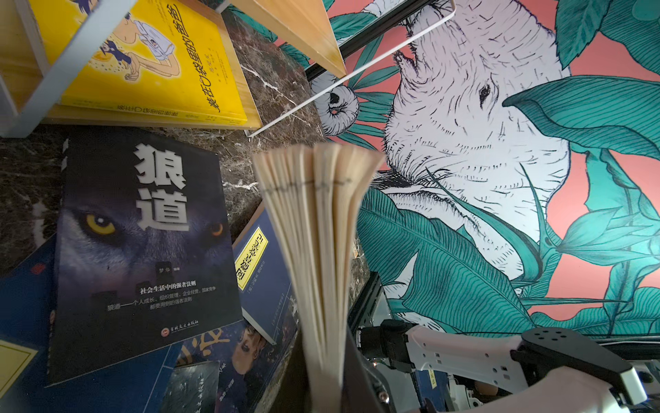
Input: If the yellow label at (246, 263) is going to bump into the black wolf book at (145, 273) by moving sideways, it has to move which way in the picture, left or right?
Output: Left.
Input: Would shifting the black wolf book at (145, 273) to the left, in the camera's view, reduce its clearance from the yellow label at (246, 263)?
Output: No.
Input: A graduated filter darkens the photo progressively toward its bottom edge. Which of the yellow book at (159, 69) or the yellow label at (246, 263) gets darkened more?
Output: The yellow label.
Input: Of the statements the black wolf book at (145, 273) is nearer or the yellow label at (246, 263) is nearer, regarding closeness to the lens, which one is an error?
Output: The yellow label is nearer.
